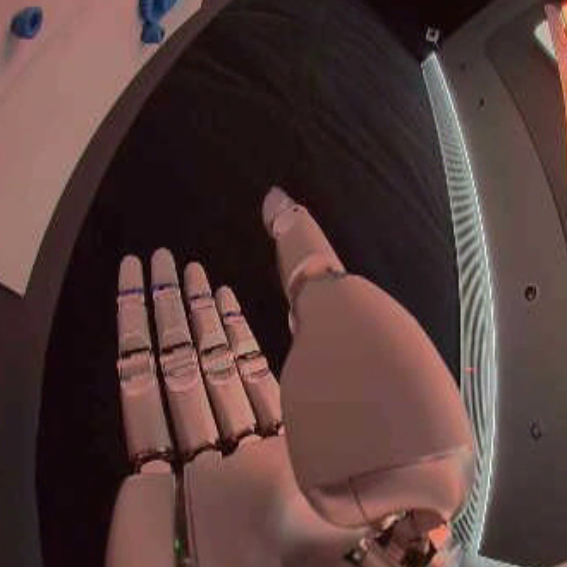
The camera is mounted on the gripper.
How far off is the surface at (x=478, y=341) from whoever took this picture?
1.1 m.
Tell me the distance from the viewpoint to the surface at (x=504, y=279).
1.1 m.
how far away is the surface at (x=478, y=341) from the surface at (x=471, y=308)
0.2 m.
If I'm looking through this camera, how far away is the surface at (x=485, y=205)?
1.2 m.
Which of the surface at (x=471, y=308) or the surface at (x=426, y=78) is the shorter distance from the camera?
The surface at (x=471, y=308).
